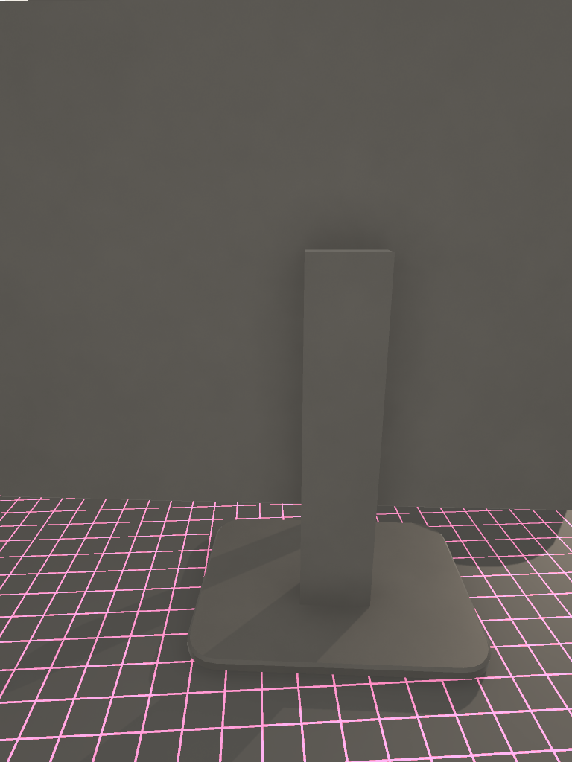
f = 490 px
Checking: how far is the monitor at pixel (201, 296) from my camera right now? (in meters)
Answer:
roughly 0.337 m
Which one is more in the foreground, the surface at (234, 500) or the surface at (553, 154)?
Answer:
the surface at (553, 154)
What's the front-to-back distance from the surface at (271, 126) to the surface at (519, 657), relative to the camera? (in meters)
Answer:
roughly 0.049 m
How far is the monitor at pixel (201, 296) from the surface at (243, 504)? (in meters)
Answer:
roughly 0.279 m
The surface at (19, 276) or the surface at (243, 504): which one is farther away from the camera?
Answer:
the surface at (243, 504)
